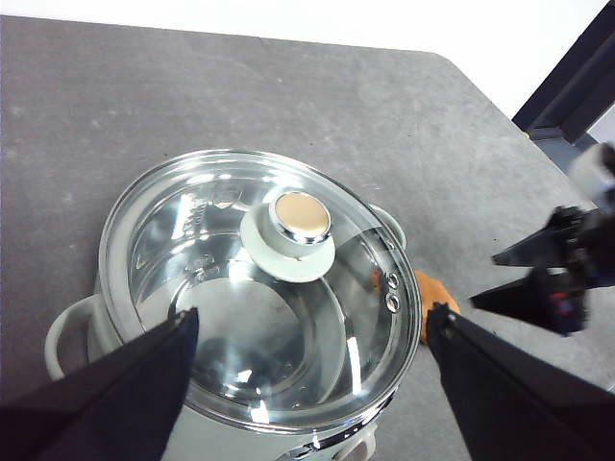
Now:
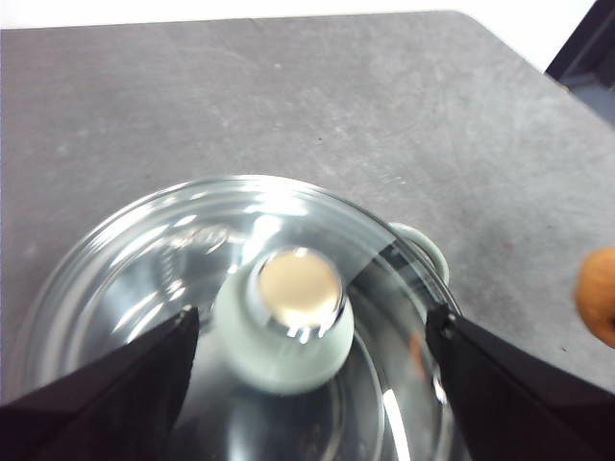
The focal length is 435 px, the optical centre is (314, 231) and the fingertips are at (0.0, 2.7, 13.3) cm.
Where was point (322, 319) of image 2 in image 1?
[314, 236]
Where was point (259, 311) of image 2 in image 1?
[276, 224]
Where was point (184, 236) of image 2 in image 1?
[207, 192]
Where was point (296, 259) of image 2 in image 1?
[302, 197]
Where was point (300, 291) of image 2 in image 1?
[302, 217]
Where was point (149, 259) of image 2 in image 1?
[181, 205]
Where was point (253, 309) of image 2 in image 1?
[271, 225]
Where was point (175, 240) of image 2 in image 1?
[200, 193]
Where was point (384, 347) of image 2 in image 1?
[347, 293]
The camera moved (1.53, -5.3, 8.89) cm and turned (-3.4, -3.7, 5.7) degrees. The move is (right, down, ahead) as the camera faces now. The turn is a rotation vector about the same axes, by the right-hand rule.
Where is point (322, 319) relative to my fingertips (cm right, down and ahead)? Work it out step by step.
Match in image 1: (314, 236)
Lens distortion: small
Without the rotation = (314, 236) rotated by (3.4, 3.7, -5.7) degrees = (341, 209)
Shift in y = 209 - 319 = -110 px
Pixels from centre = 209 - 231 = -22 px
Depth = (focal length * move down - pixels from centre * move ahead) / shift = (435 * (-5.3) - (-22) * 8.89) / (-110) = (-2305.5 - (-195.58)) / (-110) = -2109.92 / (-110) = 19.2 cm
Right of the camera = (x - centre x) * depth / focal length = (322 - 314) * 19.2 / 435 = 0.4 cm
Down from the camera = (y - centre y) * depth / focal length = (319 - 231) * 19.2 / 435 = 3.9 cm
From the fingertips = (right, down, depth) - fingertips = (0.4, 3.9, 19.2) - (0.0, 2.7, 13.3) = (0.4, 1.2, 5.9) cm
Would closing now pinch that exact spot? no
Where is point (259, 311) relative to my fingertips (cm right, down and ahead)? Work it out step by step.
Match in image 1: (276, 224)
Lens distortion: small
Without the rotation = (276, 224) rotated by (3.4, 3.7, -5.7) degrees = (302, 201)
Shift in y = 201 - 311 = -110 px
Pixels from centre = 201 - 231 = -30 px
Depth = (focal length * move down - pixels from centre * move ahead) / shift = (435 * (-5.3) - (-30) * 8.89) / (-110) = (-2305.5 - (-266.7)) / (-110) = -2038.8 / (-110) = 18.5 cm
Right of the camera = (x - centre x) * depth / focal length = (259 - 314) * 18.5 / 435 = -2.3 cm
Down from the camera = (y - centre y) * depth / focal length = (311 - 231) * 18.5 / 435 = 3.4 cm
From the fingertips = (right, down, depth) - fingertips = (-2.3, 3.4, 18.5) - (0.0, 2.7, 13.3) = (-2.3, 0.7, 5.2) cm
Would closing now pinch that exact spot? no
